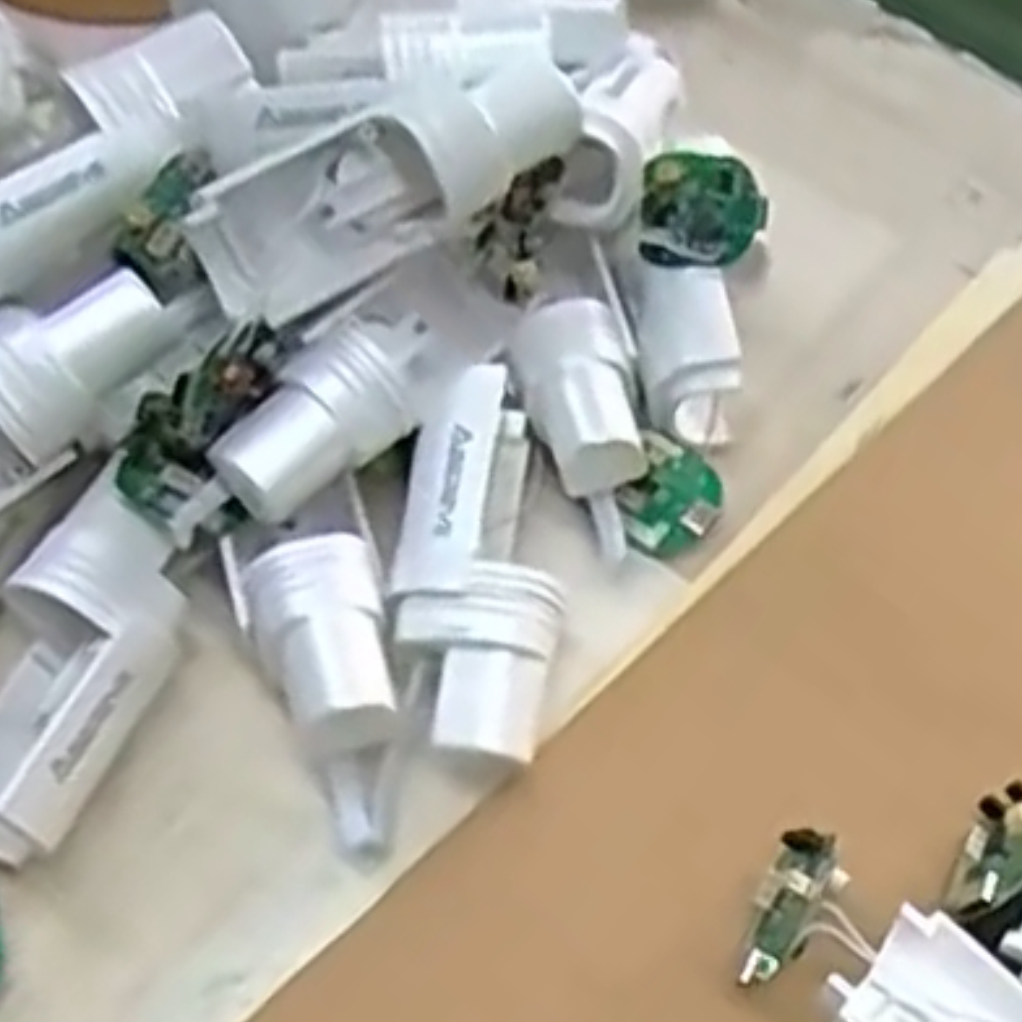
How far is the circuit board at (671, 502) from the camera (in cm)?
39.9
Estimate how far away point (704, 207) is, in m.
0.402
